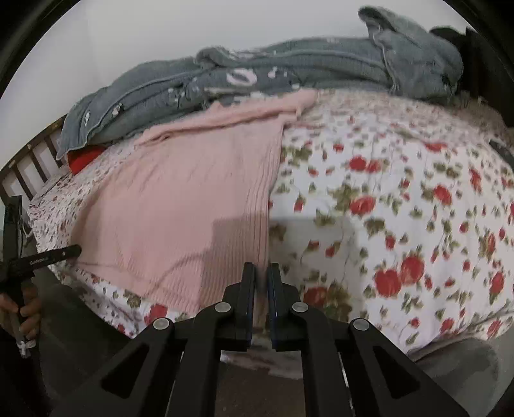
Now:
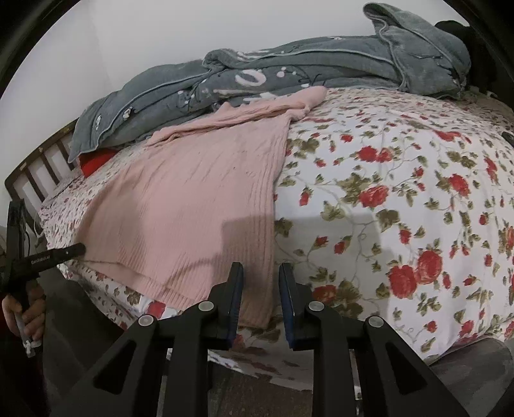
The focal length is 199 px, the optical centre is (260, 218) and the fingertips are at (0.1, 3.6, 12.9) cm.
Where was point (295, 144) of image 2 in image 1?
[289, 152]
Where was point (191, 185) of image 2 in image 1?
[187, 191]
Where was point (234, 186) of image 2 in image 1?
[231, 193]
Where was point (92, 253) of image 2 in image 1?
[87, 255]
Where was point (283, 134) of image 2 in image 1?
[277, 141]
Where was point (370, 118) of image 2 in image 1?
[361, 127]
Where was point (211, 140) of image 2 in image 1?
[206, 143]
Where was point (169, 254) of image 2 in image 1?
[169, 259]
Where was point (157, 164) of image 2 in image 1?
[151, 165]
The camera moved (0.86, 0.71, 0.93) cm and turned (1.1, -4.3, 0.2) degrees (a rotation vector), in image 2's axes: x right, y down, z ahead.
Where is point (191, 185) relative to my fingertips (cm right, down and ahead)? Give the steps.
Match in image 1: (187, 191)
Lens distortion: small
Without the rotation = (187, 191) rotated by (-1.1, 4.3, -0.2) degrees = (204, 196)
Parallax in x = 204 - 191 = 13 px
Pixels from centre = 204 - 260 = -56 px
Depth = (focal length * move right - pixels from centre * move ahead) / parallax = (199 * 0.86 - (-56) * 0.93) / 13 = (171.14 - (-52.08)) / 13 = 223.22 / 13 = 17.2 cm
Right of the camera: about -6.4 cm
Down from the camera: about -3.1 cm
From the fingertips = (right, down, depth) - fingertips = (-6.4, -3.1, 17.2) - (0.1, 3.6, 12.9) = (-6.5, -6.7, 4.3) cm
If I closed now, would that point be between the fingertips? no
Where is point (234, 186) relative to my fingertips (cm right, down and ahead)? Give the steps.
Match in image 1: (231, 193)
Lens distortion: small
Without the rotation = (231, 193) rotated by (-1.1, 4.3, -0.2) degrees = (246, 197)
Parallax in x = 246 - 234 = 12 px
Pixels from centre = 246 - 260 = -14 px
Depth = (focal length * move right - pixels from centre * move ahead) / parallax = (199 * 0.86 - (-14) * 0.93) / 12 = (171.14 - (-13.02)) / 12 = 184.16 / 12 = 15.3 cm
Right of the camera = (x - centre x) * depth / focal length = (234 - 260) * 15.3 / 199 = -2.0 cm
Down from the camera = (y - centre y) * depth / focal length = (186 - 218) * 15.3 / 199 = -2.5 cm
From the fingertips = (right, down, depth) - fingertips = (-2.0, -2.5, 15.3) - (0.1, 3.6, 12.9) = (-2.1, -6.1, 2.4) cm
If I closed now, would that point be between the fingertips? no
